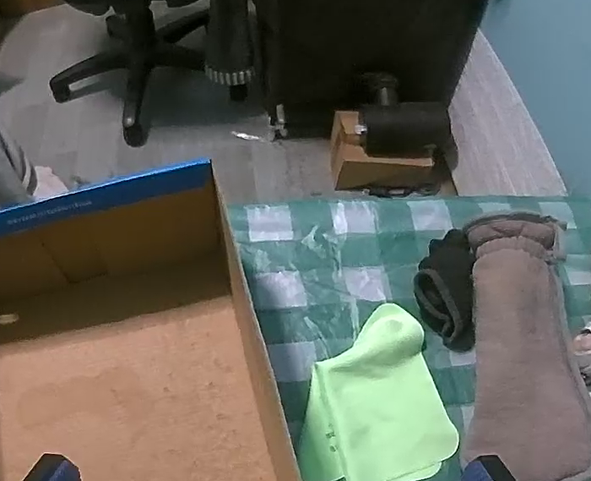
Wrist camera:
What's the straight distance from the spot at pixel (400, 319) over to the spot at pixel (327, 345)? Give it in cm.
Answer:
6.0 centimetres
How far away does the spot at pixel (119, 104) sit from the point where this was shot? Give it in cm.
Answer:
146.8 centimetres
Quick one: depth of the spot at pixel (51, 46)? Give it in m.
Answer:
1.621 metres
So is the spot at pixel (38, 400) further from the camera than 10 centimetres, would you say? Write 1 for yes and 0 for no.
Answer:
1
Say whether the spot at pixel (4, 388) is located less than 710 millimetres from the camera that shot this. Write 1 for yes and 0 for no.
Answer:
1
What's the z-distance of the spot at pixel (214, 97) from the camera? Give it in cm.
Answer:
149.7 centimetres
